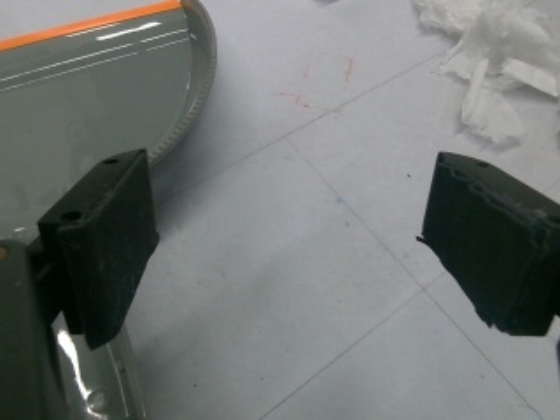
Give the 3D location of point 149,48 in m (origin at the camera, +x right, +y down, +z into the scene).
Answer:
(-0.073, -0.090, 0.209)

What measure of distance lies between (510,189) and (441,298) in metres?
0.076

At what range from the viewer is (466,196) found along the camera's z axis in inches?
3.53

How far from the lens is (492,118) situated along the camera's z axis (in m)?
0.195

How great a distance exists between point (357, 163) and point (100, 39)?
0.523 feet

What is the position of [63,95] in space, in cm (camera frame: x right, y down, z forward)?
(-11.1, -5.9, 19.1)

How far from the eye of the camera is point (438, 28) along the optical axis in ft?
0.751

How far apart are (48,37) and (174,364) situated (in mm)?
194

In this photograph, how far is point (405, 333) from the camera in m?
0.142

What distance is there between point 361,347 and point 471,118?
13.0 cm

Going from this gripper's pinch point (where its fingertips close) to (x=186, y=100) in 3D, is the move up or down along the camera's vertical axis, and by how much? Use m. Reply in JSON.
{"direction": "up", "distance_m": 0.051}

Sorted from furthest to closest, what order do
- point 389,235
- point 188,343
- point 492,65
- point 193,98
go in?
point 492,65 > point 193,98 > point 389,235 > point 188,343

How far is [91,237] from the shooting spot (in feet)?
0.229

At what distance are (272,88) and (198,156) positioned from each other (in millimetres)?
57

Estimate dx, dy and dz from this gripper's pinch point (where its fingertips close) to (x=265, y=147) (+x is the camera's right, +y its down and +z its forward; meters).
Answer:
(-0.008, -0.025, 0.074)

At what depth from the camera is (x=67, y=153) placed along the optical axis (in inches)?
6.85

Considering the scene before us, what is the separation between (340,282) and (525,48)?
160mm

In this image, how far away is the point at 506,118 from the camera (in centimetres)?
19.5

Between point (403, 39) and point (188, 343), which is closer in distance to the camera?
point (188, 343)

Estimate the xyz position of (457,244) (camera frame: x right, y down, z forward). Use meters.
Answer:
(0.044, 0.008, 0.094)

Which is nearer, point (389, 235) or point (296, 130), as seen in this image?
point (389, 235)

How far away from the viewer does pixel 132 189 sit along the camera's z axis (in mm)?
89

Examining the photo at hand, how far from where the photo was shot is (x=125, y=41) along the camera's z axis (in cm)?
21.0

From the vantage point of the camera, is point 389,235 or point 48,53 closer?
point 389,235

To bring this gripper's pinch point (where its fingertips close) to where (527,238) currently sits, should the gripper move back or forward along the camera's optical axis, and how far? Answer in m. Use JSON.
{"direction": "back", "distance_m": 0.034}

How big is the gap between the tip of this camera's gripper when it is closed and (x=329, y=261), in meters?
0.056

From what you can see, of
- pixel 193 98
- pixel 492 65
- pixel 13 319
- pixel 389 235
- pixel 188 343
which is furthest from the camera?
pixel 492 65
